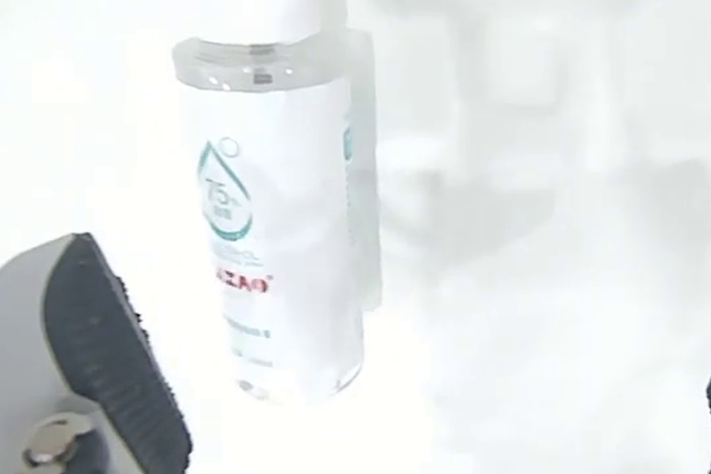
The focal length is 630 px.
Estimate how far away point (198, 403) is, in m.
0.224
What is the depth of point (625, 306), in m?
0.204
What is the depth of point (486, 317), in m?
0.206
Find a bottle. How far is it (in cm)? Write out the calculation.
Position in the image: (263, 74)
Edges: (185, 99), (348, 81)
Size in pixels = √((348 − 185)² + (99 − 81)²) = 164 px
Physical size ≈ 3.6 cm
Distance = focal length × physical size / size in pixels = 630 × 3.6 / 164 = 13.8 cm
